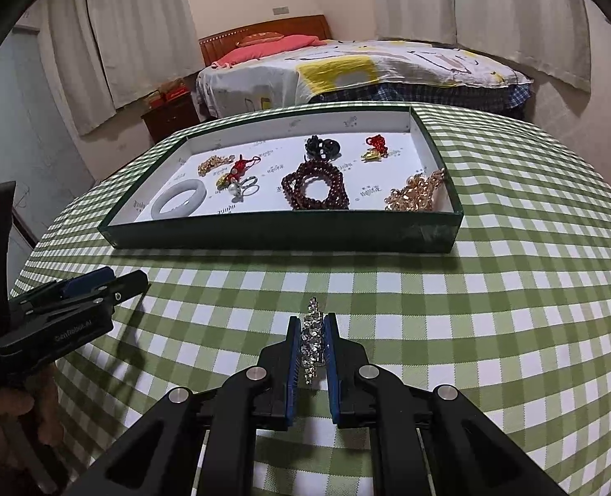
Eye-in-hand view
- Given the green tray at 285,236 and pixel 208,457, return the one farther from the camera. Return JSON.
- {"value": "green tray at 285,236"}
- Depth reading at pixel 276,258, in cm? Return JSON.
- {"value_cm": 17.5}
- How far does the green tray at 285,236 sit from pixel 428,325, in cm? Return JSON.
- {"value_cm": 10.4}
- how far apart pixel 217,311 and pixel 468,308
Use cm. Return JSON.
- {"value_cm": 15.4}
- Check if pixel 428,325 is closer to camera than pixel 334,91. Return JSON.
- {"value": true}
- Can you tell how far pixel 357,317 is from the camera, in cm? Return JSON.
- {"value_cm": 13.4}
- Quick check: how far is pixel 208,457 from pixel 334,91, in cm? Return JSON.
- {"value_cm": 65.4}
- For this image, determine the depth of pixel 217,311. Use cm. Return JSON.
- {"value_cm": 15.3}
